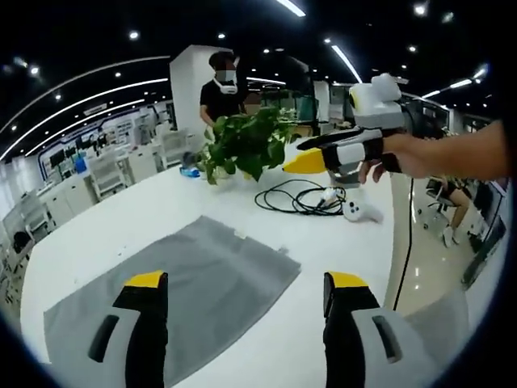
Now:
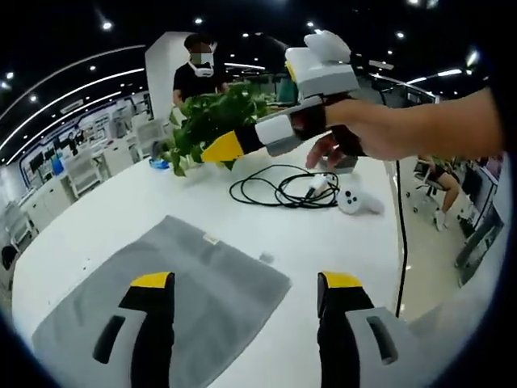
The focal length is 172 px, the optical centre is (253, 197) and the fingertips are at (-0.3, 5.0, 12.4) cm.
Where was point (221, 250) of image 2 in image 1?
[248, 243]
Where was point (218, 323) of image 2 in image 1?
[243, 296]
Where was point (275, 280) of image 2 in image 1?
[289, 266]
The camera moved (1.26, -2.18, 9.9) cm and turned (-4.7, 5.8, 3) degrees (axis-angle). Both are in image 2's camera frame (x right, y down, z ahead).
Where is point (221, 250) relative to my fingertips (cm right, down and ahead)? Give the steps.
In image 1: (248, 243)
Lens distortion: small
Corrected for the turn = (248, 243) rotated by (4.7, -5.8, -3) degrees = (233, 229)
Disparity in y = 229 − 250 = -21 px
Pixels from centre = 229 − 197 = 32 px
Depth = (focal length × move down − pixels from centre × move ahead) / disparity = (172 × (-2.18) − 32 × 9.9) / (-21) = (-374.96 − 316.8) / (-21) = -691.76 / (-21) = 32.9 cm
Right of the camera ≈ -6.4 cm
Down from the camera ≈ 10.7 cm
From the fingertips = (right, down, depth) − fingertips = (-6.4, 10.7, 32.9) − (-0.3, 5.0, 12.4) = (-6.1, 5.7, 20.5) cm
Between the fingers? no
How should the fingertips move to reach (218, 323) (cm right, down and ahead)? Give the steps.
In image 1: (243, 296)
Lens distortion: too large to triangulate
Depth by eye ≈ 20.0 cm
Right of the camera ≈ -5.2 cm
Down from the camera ≈ 18.6 cm
From the fingertips = (right, down, depth) − fingertips = (-5.2, 18.6, 20.0) − (-0.3, 5.0, 12.4) = (-4.9, 13.6, 7.6) cm
Between the fingers? no
